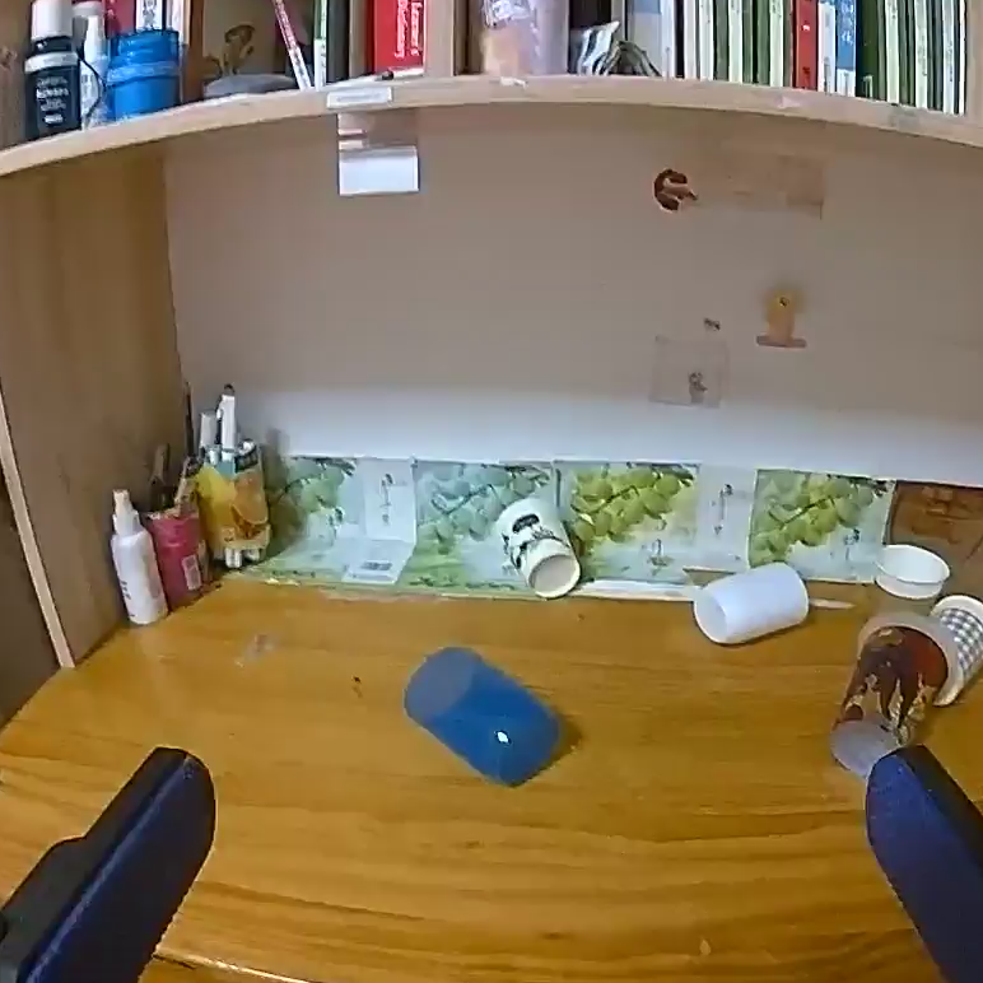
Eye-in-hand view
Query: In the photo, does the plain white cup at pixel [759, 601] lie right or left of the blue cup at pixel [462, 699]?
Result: right
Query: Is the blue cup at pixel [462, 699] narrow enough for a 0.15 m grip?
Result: yes
